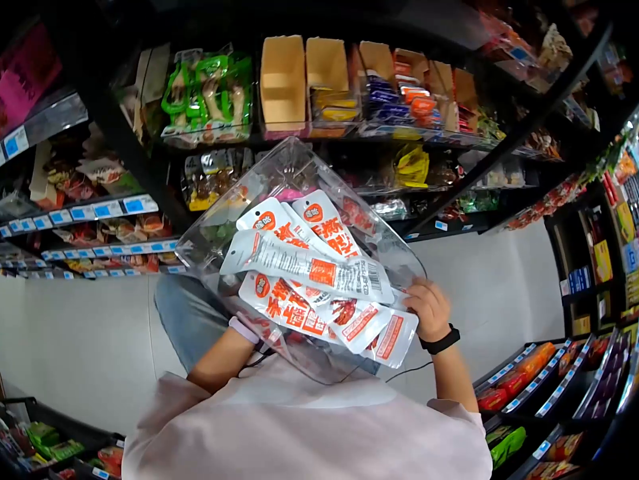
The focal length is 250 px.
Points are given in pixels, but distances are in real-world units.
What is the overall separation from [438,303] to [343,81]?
44.5 cm

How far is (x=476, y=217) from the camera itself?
111.8 centimetres

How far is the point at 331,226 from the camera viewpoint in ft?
1.218

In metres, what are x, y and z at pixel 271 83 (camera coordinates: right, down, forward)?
(-0.102, -0.352, 0.464)

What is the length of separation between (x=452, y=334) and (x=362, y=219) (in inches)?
10.07

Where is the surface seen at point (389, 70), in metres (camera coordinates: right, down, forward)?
(0.164, -0.369, 0.433)

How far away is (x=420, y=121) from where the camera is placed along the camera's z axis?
0.438 metres

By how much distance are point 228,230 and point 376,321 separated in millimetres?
262

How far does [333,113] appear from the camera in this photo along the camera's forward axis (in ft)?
1.218

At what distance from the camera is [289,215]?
1.270 feet

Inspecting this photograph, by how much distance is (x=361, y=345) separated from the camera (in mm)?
313

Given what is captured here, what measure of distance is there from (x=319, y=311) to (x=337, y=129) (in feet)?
1.098

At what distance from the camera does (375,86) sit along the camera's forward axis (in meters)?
0.431

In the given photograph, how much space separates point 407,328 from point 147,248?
28.64 inches

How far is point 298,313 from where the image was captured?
1.132 ft

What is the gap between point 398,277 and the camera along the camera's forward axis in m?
0.414

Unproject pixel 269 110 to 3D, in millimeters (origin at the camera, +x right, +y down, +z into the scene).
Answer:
(-103, -275, 464)

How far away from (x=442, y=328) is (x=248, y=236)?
328 millimetres
